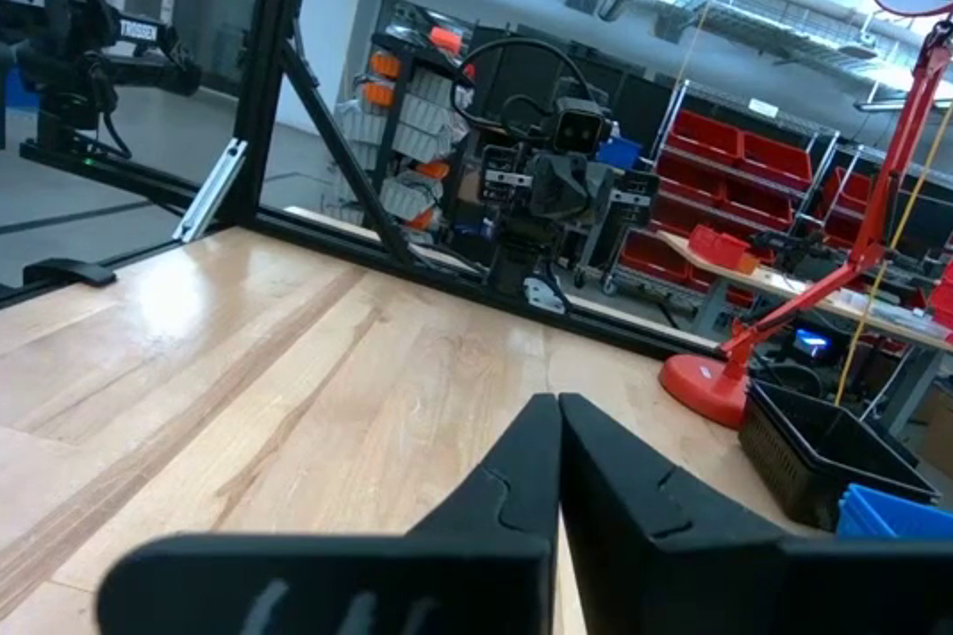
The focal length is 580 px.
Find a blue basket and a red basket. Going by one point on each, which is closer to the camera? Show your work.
Blue basket: at (878, 516), depth ≈ 37.2 cm
Red basket: at (775, 161), depth ≈ 361.9 cm
Compare the depths: 37.2 < 361.9
Closer: blue basket
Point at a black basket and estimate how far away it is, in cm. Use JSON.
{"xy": [791, 450], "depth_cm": 48.8}
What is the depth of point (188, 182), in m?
0.77
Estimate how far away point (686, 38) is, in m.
4.16
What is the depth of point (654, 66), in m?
4.17
